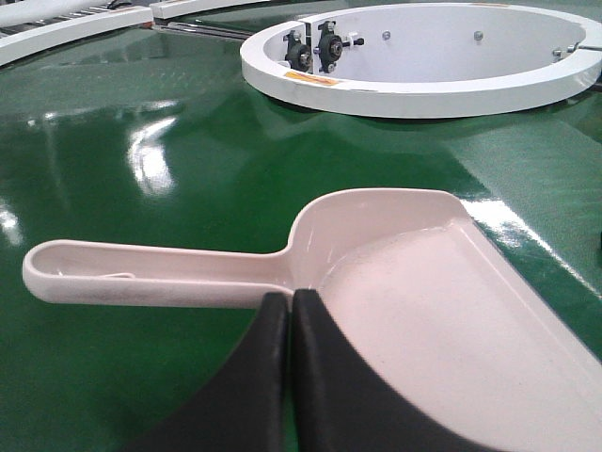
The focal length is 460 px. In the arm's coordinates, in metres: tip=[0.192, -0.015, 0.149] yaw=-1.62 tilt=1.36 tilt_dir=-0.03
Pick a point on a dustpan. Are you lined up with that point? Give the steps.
Dustpan: pixel (404, 283)
Going straight down, the gripper lands: below the picture
Gap right in the picture ≈ 0.075 m
Gap up in the picture ≈ 0.149 m
Picture right, in the arm's axes = (cos(yaw), sin(yaw)) = (cos(-1.62), sin(-1.62)) = (-0.049, -0.999)
Picture up, in the arm's axes = (-sin(yaw), cos(yaw)) = (0.999, -0.049)
Move = gap right × picture right + gap up × picture up = 0.075 × (-0.049, -0.999) + 0.149 × (0.999, -0.049) = (0.145, -0.082) m
Target = tip + move = (0.192, -0.015) + (0.145, -0.082) = (0.337, -0.097) m
Length of the move = √(0.145² + (-0.082)²) = 0.167 m
Lined up (within 0.02 m)? 0.167 ≥ 0.02, so no
